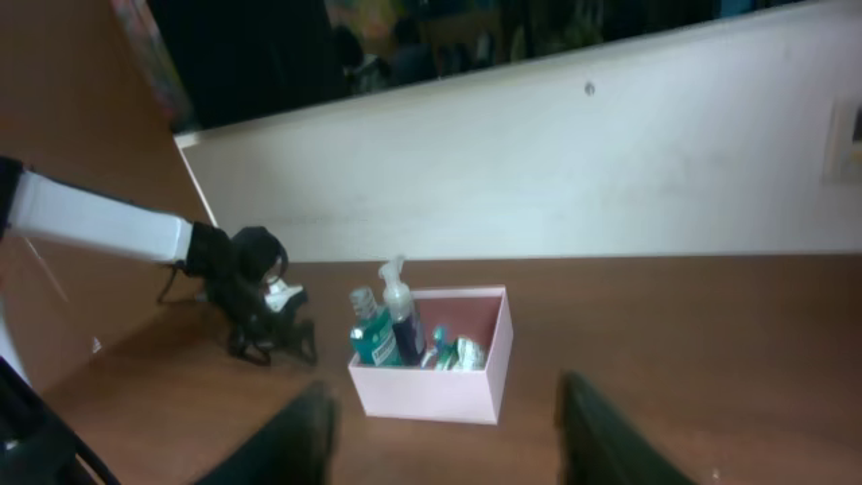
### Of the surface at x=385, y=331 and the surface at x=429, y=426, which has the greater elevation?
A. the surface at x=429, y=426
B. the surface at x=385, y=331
B

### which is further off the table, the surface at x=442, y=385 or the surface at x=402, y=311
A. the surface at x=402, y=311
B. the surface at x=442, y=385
A

